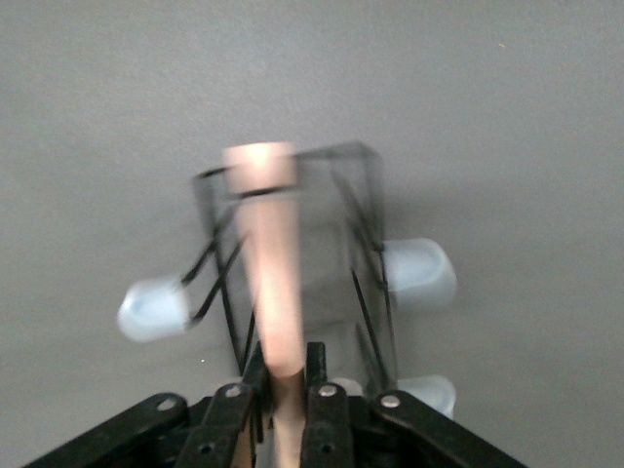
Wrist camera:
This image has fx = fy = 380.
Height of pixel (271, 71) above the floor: 0.0cm
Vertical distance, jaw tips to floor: 14.4cm
